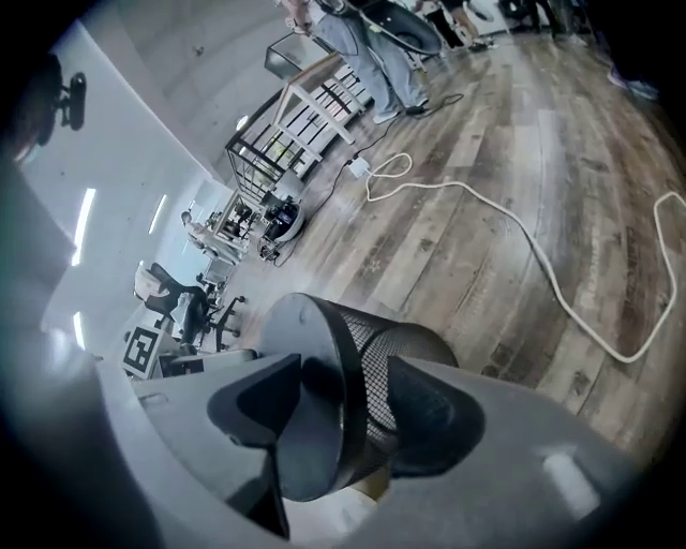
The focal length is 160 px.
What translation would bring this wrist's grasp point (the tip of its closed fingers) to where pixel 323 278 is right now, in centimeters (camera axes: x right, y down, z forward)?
(-7.6, -3.6, 53.6)

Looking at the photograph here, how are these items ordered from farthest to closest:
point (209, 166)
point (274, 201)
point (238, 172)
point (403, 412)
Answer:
point (209, 166)
point (238, 172)
point (274, 201)
point (403, 412)

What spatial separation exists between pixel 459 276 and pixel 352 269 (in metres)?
0.325

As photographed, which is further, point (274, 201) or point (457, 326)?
point (274, 201)

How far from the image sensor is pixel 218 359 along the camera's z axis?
0.146m

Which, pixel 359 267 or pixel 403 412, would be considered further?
pixel 359 267

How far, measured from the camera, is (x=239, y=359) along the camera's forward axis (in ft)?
0.522

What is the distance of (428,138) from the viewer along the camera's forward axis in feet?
1.813

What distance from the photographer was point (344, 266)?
1.892ft

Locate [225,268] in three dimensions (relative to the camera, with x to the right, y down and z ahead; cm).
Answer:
(-365.3, -17.1, 435.2)

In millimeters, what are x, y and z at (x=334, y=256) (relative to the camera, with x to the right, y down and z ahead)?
(-35, -70, 645)

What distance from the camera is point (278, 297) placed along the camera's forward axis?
0.898 meters

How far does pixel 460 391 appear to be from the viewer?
0.051 metres

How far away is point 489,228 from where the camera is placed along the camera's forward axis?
0.915 ft

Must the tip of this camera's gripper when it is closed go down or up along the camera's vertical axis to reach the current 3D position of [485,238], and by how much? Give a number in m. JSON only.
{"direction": "up", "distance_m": 0.130}

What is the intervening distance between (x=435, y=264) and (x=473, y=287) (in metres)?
0.101

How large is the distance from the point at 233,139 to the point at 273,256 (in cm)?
163.4

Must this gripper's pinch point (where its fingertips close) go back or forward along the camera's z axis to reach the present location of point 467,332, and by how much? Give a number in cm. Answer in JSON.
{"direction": "forward", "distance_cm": 13.5}

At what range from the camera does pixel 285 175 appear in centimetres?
157.5

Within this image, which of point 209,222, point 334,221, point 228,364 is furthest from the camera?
point 209,222

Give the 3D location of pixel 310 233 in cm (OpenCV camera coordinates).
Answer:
(-20.1, -24.6, 94.2)

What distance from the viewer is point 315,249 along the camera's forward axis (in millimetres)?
796

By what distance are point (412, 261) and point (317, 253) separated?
0.480 m

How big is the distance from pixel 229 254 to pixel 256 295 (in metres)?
2.905

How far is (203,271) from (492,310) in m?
6.410

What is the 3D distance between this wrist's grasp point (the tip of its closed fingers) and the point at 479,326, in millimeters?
283

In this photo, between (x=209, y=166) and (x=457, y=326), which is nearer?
(x=457, y=326)
